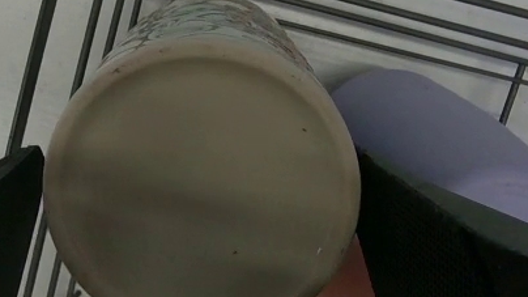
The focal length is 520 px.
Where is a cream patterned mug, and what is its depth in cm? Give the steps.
Pixel: (204, 198)
Edge pixels: (91, 295), (313, 73)
Apparent size = sqrt((313 - 91)**2 + (295 - 73)**2) = 314 px
Physical size ~ 7.5 cm
Depth = focal length * physical size / apparent size = 520 * 7.5 / 314 = 12.4 cm
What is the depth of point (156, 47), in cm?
11.4
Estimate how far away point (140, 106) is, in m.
0.116
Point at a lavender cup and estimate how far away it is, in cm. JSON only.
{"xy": [459, 145], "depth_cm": 16.2}
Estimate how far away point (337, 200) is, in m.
0.119
